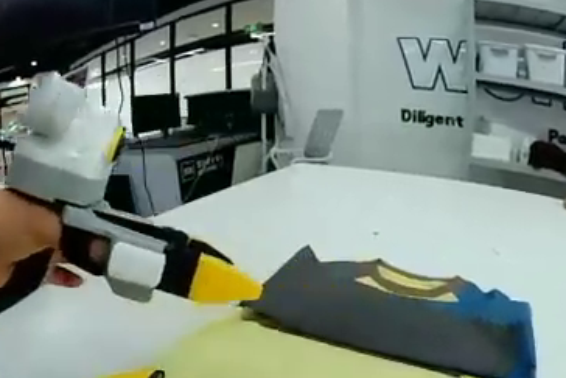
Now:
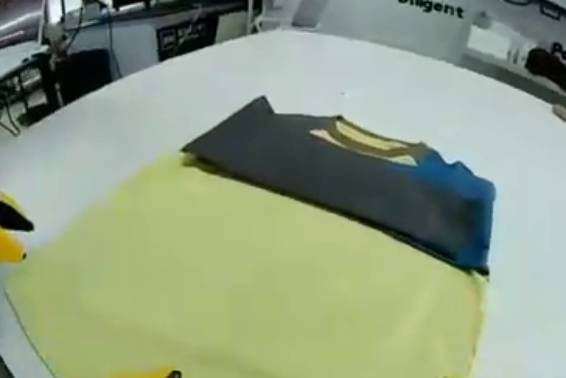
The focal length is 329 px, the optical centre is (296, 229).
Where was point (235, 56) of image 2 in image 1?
[263, 198]
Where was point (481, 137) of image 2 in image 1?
[507, 256]
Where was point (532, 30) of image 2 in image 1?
[527, 122]
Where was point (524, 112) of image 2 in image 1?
[539, 216]
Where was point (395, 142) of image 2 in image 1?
[435, 280]
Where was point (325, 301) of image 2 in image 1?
out of view
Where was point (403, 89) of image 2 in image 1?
[428, 220]
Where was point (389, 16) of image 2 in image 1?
[394, 135]
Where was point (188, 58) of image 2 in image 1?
[218, 198]
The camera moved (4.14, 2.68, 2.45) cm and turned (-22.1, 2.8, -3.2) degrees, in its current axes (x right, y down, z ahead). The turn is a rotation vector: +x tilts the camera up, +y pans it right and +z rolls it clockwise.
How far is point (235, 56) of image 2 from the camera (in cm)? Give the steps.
Match in image 1: (263, 198)
Lens distortion: too large to triangulate
Depth by eye ≈ 72.3 cm
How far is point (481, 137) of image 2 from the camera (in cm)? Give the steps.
Match in image 1: (507, 256)
Lens distortion: too large to triangulate
Depth by eye ≈ 46.4 cm
